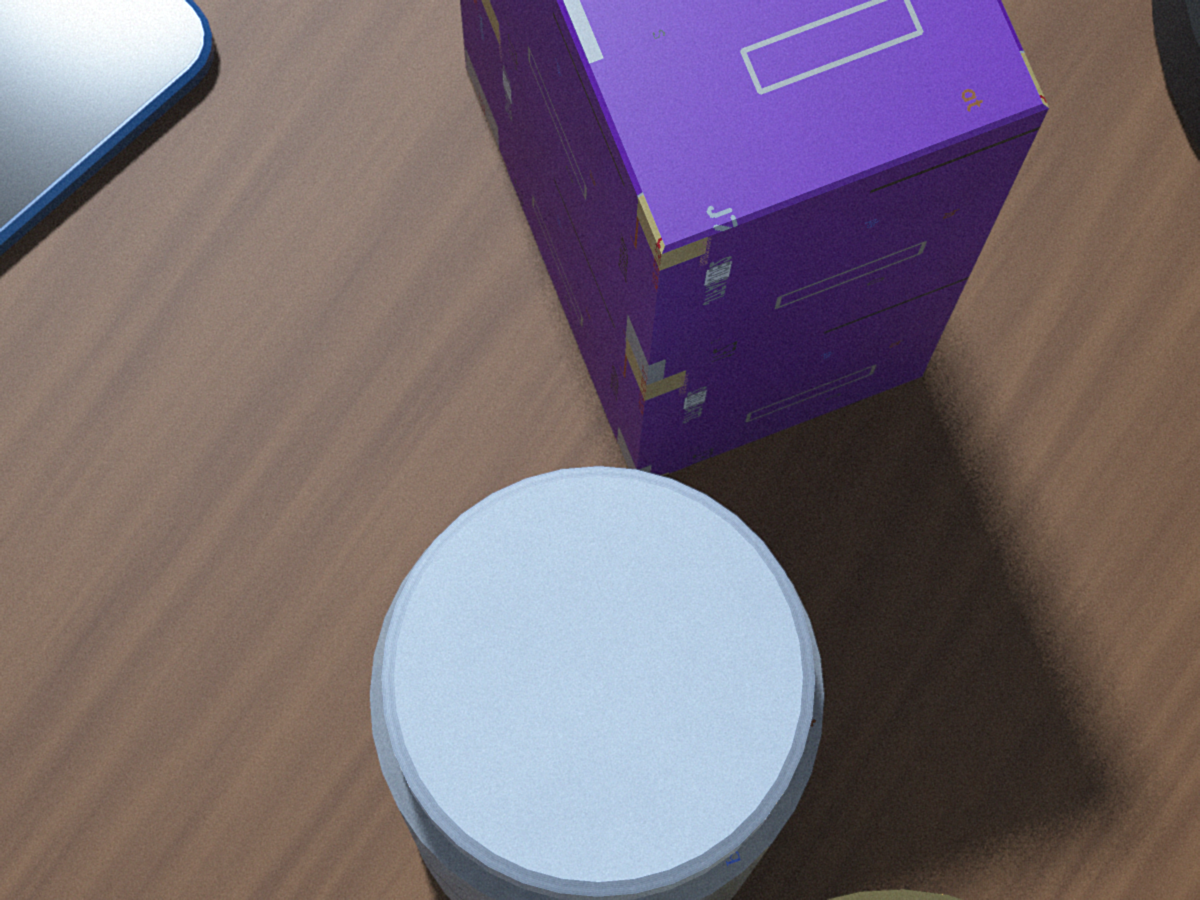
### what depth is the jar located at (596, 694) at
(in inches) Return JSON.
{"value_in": 18.3}

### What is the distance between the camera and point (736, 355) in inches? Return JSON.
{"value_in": 20.7}

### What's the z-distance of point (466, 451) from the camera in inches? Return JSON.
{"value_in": 23.8}

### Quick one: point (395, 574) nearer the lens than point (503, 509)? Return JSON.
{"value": false}

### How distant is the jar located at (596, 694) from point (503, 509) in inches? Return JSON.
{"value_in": 1.2}

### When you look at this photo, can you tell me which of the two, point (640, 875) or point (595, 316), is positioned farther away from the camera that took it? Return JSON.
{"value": "point (595, 316)"}

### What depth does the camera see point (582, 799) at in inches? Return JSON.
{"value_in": 18.1}

